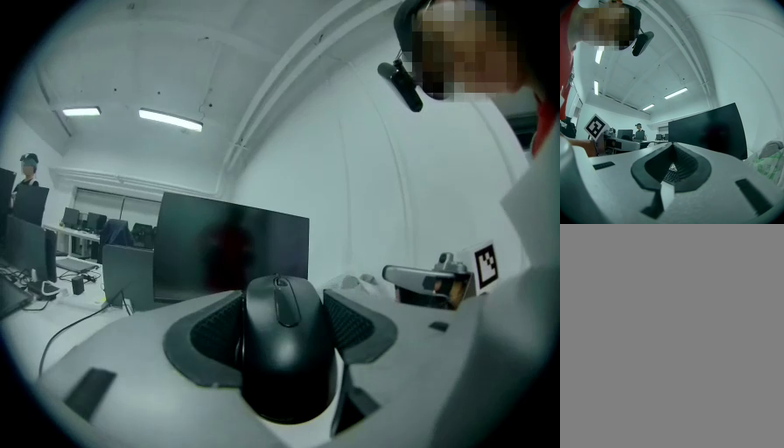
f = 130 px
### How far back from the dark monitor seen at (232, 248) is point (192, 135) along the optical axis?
189.5 centimeters

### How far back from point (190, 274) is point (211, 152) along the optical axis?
236.0 centimeters

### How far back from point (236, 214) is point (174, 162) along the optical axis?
183.5 centimeters

